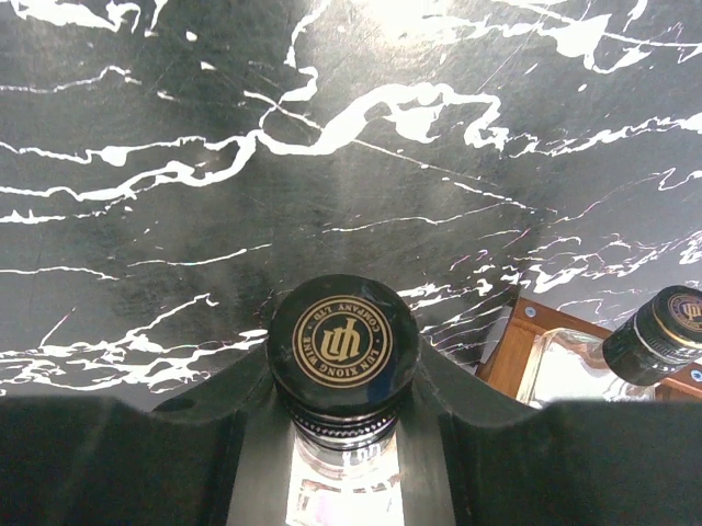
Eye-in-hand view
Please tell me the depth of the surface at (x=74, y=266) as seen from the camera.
15.5 cm

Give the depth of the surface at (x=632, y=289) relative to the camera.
36.7 cm

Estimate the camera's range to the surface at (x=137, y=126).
12.2 cm

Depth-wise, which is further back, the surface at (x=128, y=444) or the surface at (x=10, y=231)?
the surface at (x=10, y=231)

